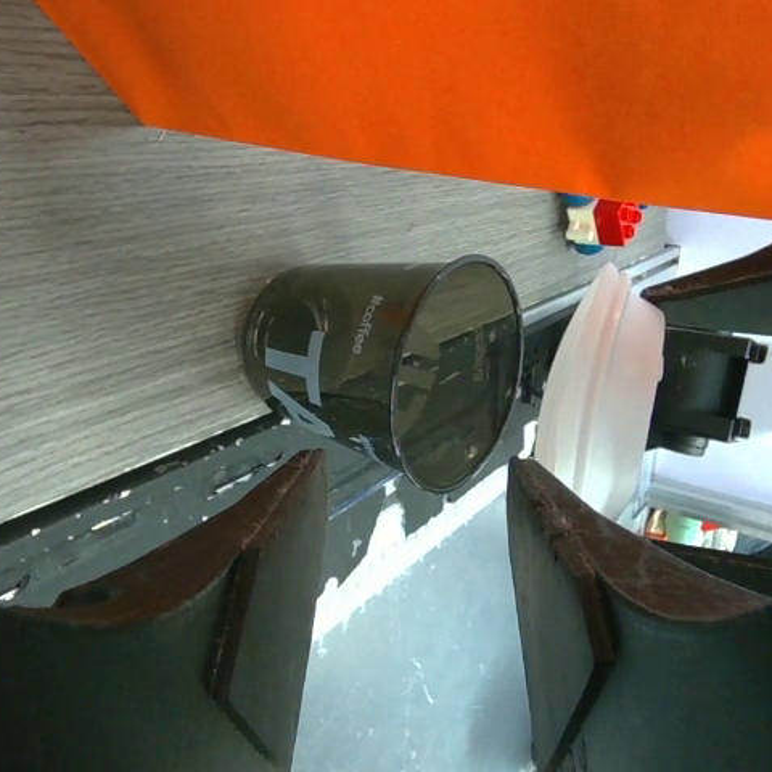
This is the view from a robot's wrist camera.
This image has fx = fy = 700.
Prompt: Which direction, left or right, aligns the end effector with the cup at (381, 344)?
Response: For the cup at (381, 344), it's left.

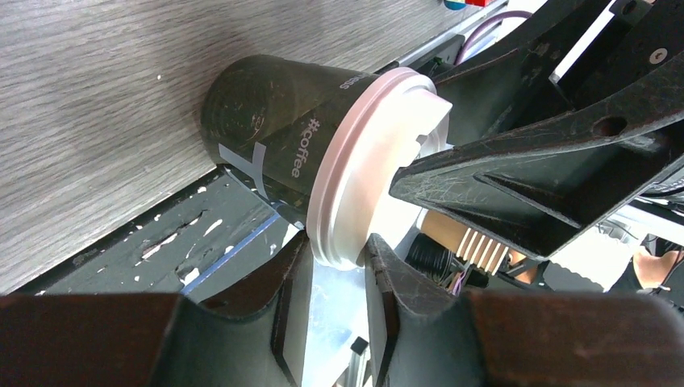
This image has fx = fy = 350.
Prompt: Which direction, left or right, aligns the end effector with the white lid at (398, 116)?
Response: For the white lid at (398, 116), it's right.

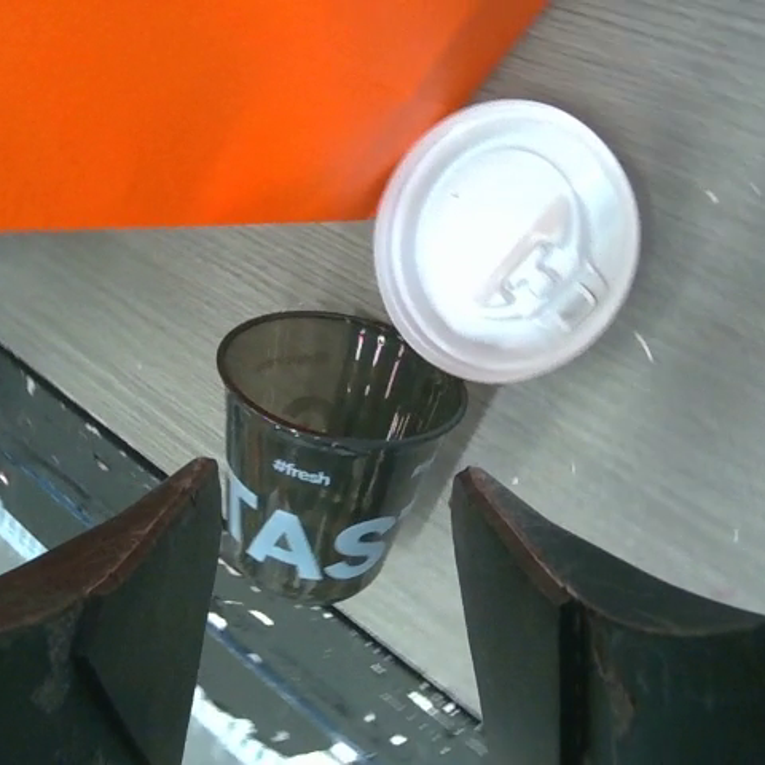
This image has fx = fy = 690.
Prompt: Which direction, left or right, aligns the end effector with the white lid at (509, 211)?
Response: For the white lid at (509, 211), it's right.

